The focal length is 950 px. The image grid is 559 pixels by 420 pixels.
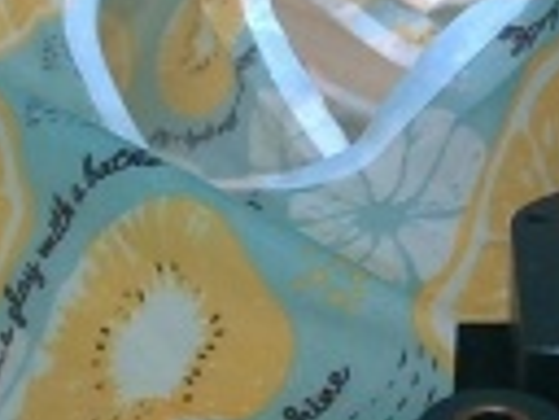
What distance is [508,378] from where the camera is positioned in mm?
85

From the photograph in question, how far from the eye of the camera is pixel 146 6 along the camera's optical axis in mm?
246

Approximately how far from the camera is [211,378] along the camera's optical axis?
0.18 meters

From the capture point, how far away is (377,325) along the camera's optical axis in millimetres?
172

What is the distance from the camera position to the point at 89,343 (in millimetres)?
197

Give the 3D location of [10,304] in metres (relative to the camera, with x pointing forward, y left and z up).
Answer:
(0.207, 0.051, -0.019)

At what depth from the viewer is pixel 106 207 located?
0.668 ft

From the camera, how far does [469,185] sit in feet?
0.57

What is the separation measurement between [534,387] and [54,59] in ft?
0.58

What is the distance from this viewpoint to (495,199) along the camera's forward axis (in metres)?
0.17

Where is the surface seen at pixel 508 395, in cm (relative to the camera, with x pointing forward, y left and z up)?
(7.2, -1.8, -1.4)

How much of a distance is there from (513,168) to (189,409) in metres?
0.07

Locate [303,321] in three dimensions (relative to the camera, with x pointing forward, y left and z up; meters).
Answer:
(0.179, -0.005, -0.020)

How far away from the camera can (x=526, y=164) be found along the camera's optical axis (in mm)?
159

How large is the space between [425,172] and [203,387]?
5.7 centimetres
